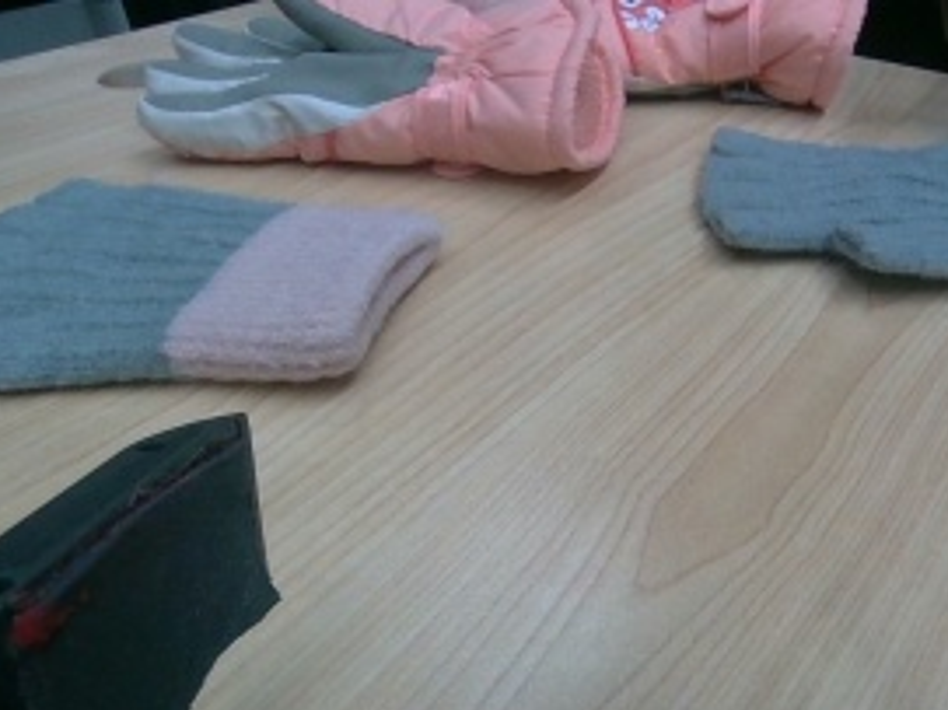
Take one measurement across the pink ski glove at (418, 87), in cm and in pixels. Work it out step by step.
Real size: about 20.0 cm
Edges: (148, 87), (620, 87)
Size in pixels = 620 - 148 = 472 px
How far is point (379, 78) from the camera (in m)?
0.292
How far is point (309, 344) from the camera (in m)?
0.198
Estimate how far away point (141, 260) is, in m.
0.236
